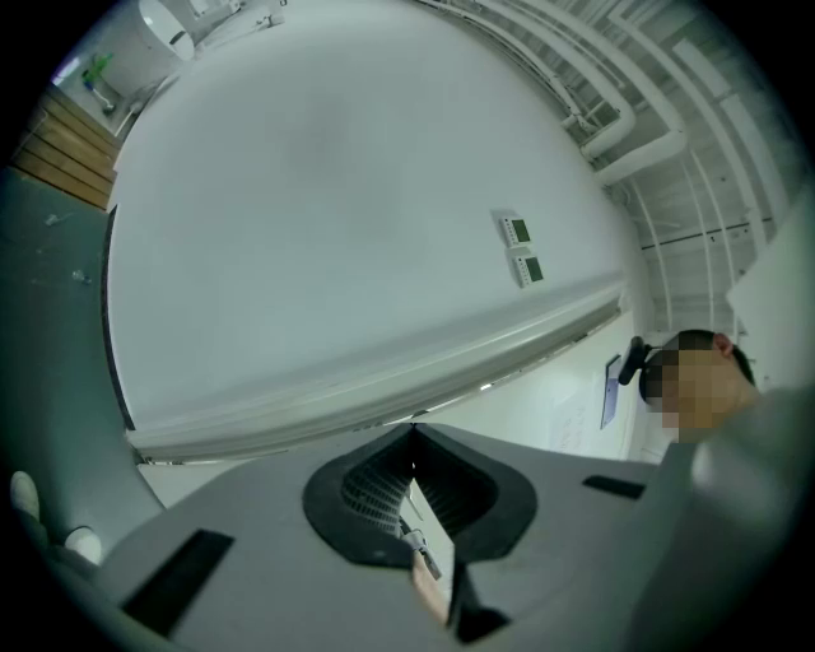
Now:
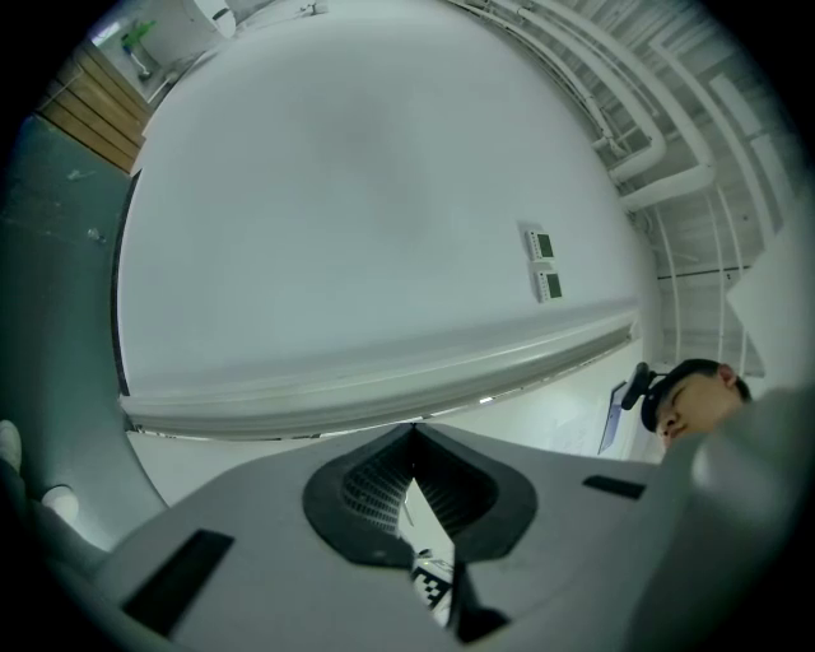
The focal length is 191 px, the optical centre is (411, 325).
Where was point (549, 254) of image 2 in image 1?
[526, 238]
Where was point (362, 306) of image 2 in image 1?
[347, 313]
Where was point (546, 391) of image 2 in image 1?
[540, 373]
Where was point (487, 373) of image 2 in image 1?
[478, 363]
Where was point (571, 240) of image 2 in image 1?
[547, 221]
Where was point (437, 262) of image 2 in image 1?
[415, 261]
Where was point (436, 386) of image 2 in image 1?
[429, 381]
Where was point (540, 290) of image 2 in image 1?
[520, 276]
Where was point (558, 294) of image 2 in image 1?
[539, 277]
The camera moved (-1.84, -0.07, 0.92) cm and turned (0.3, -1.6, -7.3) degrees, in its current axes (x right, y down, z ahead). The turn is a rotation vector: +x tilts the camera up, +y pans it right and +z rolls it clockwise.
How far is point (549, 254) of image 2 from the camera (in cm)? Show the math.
Match in image 1: (526, 238)
Lens distortion: too large to triangulate
Depth: about 48.0 cm
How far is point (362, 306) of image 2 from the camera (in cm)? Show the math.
Match in image 1: (347, 313)
Lens distortion: small
Without the rotation = (347, 313) rotated by (-0.3, 1.6, 7.3) degrees = (355, 306)
Parallax in x = 355 - 362 = -7 px, too small to triangulate
Depth: about 39.4 cm
